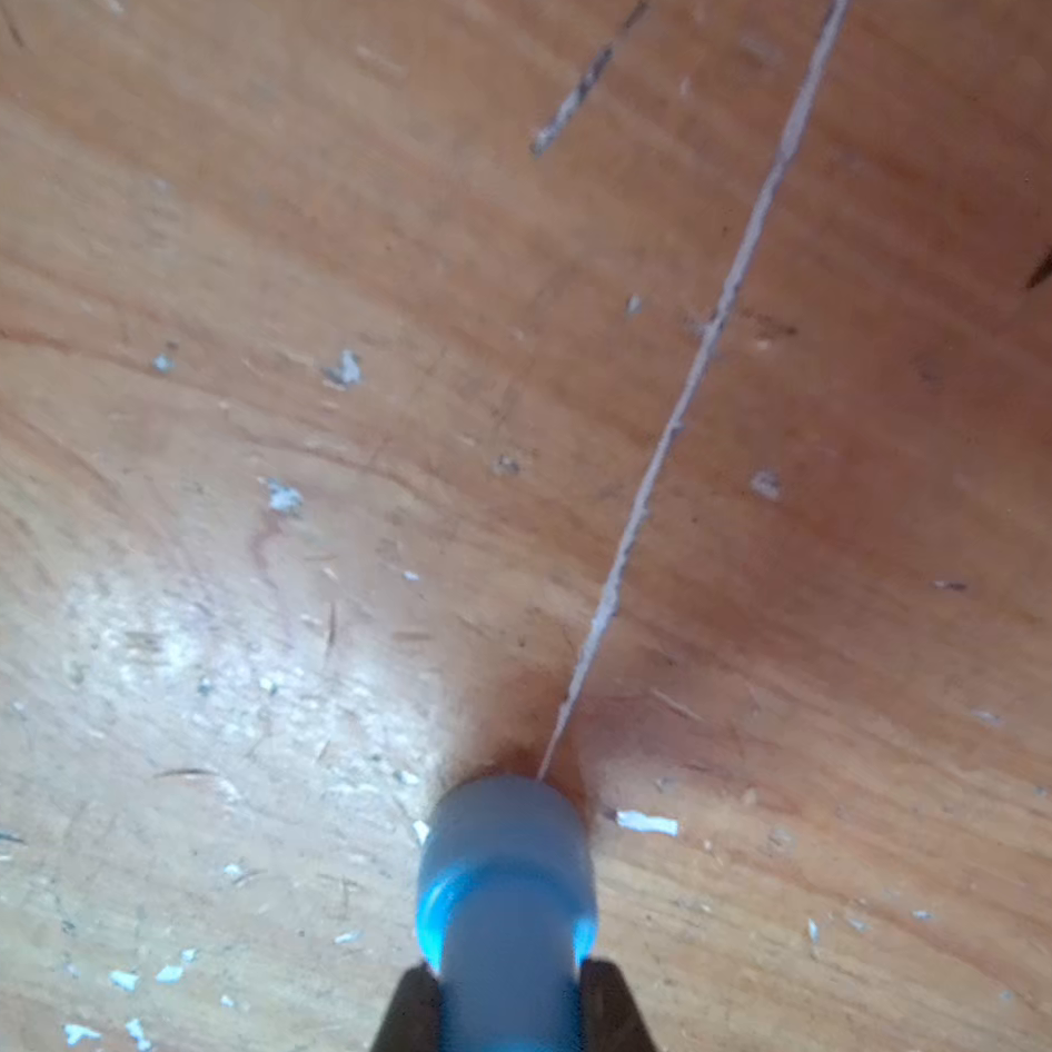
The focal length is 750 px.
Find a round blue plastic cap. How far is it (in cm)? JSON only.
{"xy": [508, 869], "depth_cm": 10.1}
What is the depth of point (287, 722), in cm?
11.1
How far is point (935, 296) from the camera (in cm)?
8.9
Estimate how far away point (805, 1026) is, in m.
0.14
